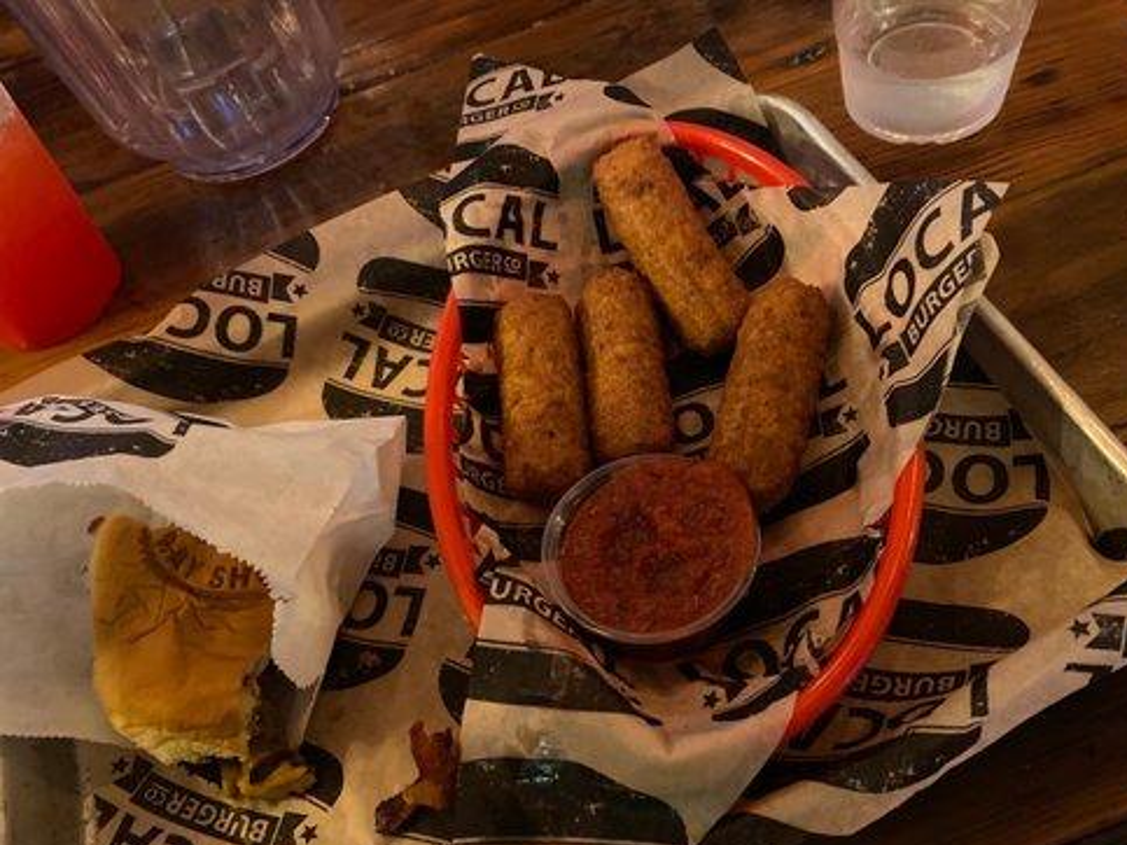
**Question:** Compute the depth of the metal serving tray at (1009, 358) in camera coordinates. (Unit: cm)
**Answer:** ~62.5 centimetres

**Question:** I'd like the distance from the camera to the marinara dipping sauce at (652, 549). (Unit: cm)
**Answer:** ~60.6 centimetres

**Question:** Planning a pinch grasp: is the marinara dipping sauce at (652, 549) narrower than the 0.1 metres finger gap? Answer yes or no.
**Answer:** yes

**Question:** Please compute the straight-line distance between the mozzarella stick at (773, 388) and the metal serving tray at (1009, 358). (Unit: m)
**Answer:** ~0.079 metres

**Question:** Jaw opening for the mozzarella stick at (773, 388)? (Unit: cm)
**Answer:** ~3.0 centimetres

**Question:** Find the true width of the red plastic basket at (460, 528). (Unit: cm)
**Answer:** ~16.6 centimetres

